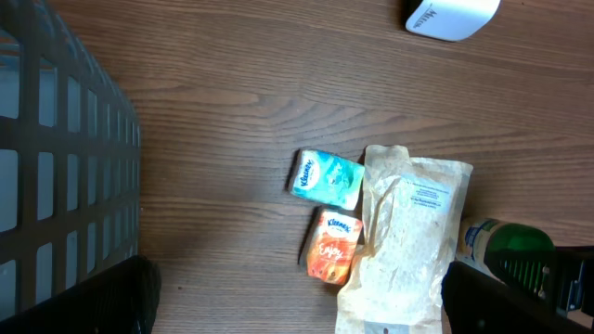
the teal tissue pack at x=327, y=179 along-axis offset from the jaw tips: 0.22 m
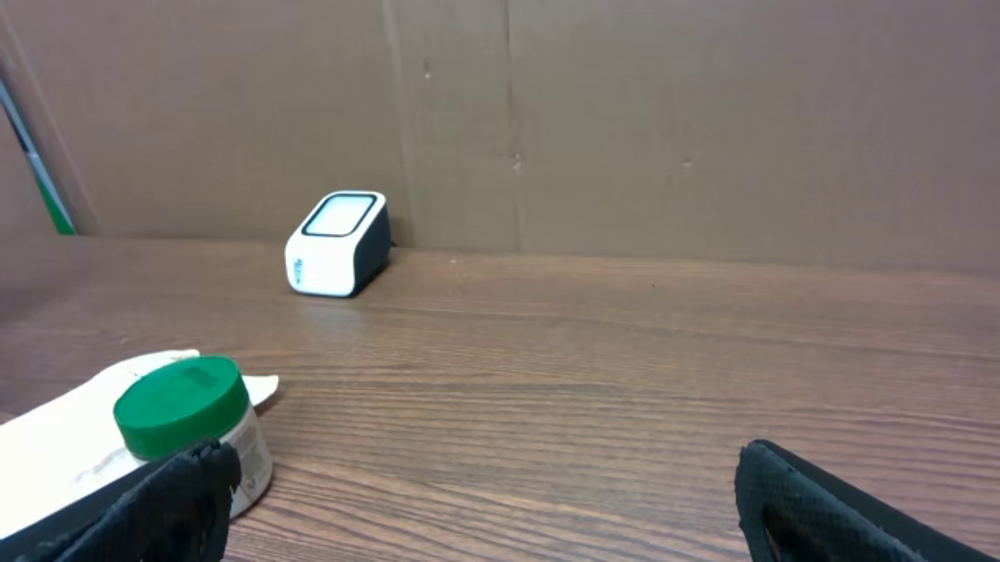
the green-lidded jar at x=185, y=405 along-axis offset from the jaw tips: 0.15 m
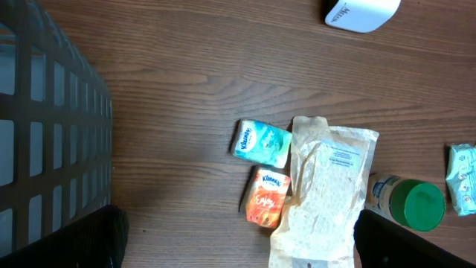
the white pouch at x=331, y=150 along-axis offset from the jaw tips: 0.22 m
